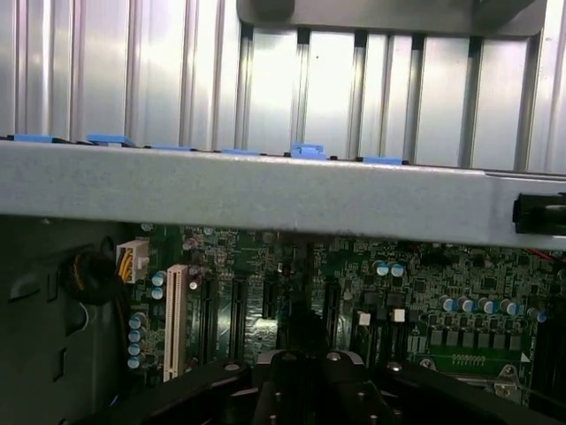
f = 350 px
depth order the surface at (70, 409) vs the surface at (487, 258) - farther - The surface at (487, 258)
straight-line distance the surface at (56, 288) to the motherboard at (424, 291) - 21.4 cm
the motherboard at (424, 291) z-depth - 23.0 cm
the surface at (25, 376) observed depth - 15.3 cm
the surface at (249, 100) depth - 24.3 cm
the surface at (56, 288) z-depth - 16.9 cm
